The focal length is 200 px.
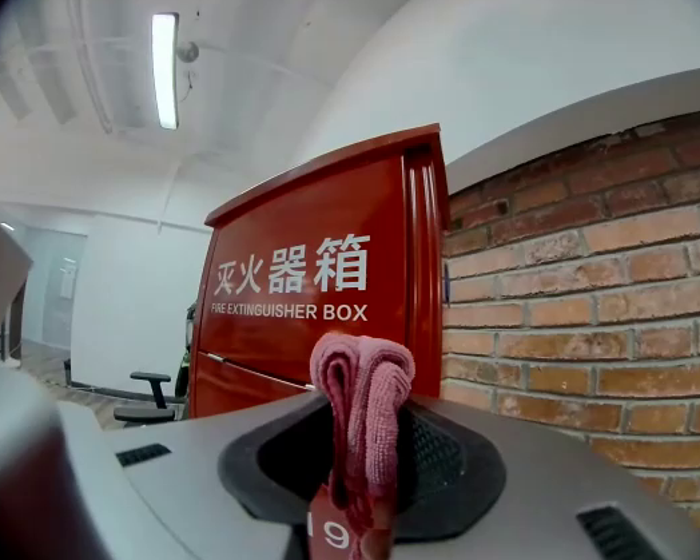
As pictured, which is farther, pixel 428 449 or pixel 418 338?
pixel 418 338

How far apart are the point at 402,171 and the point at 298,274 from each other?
4.78 inches

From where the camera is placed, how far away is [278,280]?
7.29 inches

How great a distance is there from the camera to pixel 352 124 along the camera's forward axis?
33.22 inches

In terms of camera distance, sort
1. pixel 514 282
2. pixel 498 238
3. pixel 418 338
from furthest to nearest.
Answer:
pixel 498 238
pixel 514 282
pixel 418 338

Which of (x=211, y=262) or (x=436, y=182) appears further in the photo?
(x=211, y=262)

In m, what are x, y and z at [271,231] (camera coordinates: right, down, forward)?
(-0.083, -0.051, 0.207)

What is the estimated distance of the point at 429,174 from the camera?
0.140 m

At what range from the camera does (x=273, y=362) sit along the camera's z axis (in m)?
0.167

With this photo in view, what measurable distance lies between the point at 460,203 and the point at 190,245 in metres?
2.886

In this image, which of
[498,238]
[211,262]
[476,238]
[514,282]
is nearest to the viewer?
[211,262]

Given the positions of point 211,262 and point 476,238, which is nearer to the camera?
point 211,262

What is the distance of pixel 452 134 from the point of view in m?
0.345

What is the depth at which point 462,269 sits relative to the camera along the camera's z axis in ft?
1.430

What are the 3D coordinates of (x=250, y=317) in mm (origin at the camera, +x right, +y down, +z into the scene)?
(-102, 37, 195)

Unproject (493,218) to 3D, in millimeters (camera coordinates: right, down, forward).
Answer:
(319, -142, 382)

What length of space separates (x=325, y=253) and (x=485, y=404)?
426 millimetres

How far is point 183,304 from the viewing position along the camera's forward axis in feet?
6.758

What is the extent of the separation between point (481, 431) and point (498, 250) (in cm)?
42.5

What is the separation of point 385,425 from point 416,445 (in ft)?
0.059

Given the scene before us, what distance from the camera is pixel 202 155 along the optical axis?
7.592 ft

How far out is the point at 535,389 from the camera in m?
0.244

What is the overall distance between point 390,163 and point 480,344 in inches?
15.47
